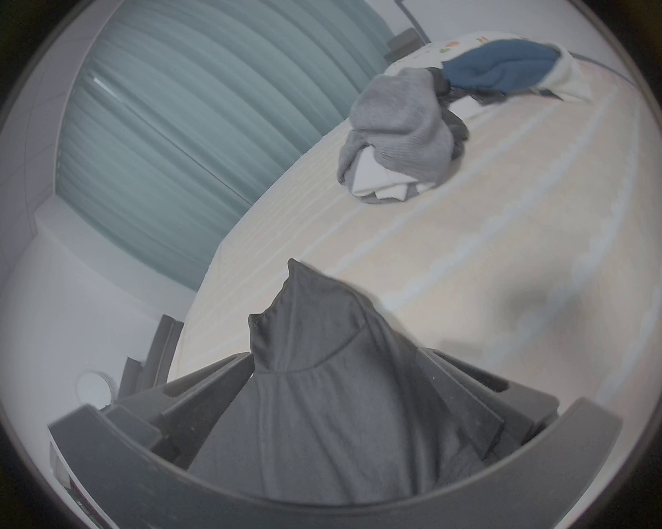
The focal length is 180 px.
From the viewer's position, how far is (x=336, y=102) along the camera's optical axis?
957 millimetres

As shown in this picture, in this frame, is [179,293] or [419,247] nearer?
[419,247]

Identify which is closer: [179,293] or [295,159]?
[295,159]

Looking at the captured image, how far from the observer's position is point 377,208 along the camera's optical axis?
0.233m

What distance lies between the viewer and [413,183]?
0.620 ft

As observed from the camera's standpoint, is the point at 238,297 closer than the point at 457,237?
No

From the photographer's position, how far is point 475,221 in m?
0.133

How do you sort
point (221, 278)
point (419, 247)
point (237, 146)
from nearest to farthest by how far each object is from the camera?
point (419, 247)
point (221, 278)
point (237, 146)

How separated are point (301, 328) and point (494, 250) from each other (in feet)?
0.671

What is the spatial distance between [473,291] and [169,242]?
7.804 feet

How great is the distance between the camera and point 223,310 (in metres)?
0.435

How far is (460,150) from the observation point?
17.4cm

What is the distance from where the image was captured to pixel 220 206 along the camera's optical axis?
136.6 cm

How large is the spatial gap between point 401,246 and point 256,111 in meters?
1.400

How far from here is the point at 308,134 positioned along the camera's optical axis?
3.563ft

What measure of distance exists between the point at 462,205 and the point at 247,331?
0.364 metres

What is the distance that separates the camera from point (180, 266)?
71.07 inches

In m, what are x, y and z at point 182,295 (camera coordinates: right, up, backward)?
(-2.027, -0.416, -2.002)

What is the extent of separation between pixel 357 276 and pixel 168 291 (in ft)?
9.034

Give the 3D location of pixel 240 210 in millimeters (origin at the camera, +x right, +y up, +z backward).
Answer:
(-778, 473, -1412)

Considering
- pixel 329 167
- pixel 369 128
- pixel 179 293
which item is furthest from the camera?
pixel 179 293

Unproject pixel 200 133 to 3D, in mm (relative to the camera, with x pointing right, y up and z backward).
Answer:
(-957, 970, -940)

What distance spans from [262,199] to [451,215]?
1054 millimetres
